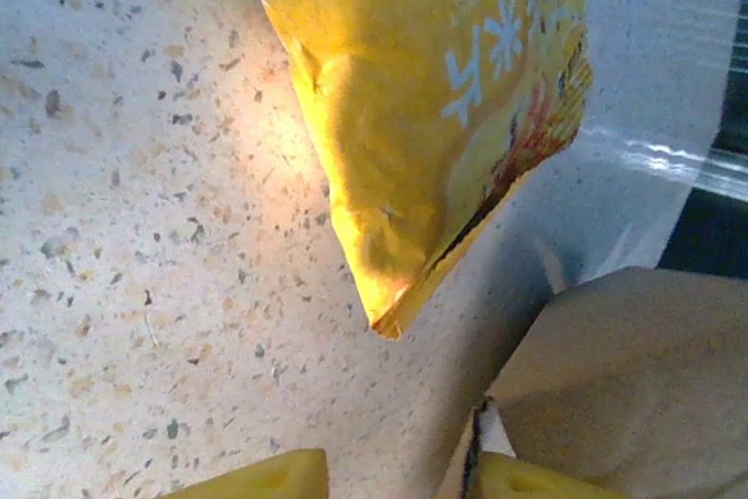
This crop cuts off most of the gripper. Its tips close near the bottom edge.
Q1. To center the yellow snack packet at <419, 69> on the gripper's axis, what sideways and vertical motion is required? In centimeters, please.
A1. 0.4 cm to the right and 5.6 cm up should do it.

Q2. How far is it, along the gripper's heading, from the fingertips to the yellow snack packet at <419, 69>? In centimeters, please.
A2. Roughly 4.3 cm ahead of the tips.

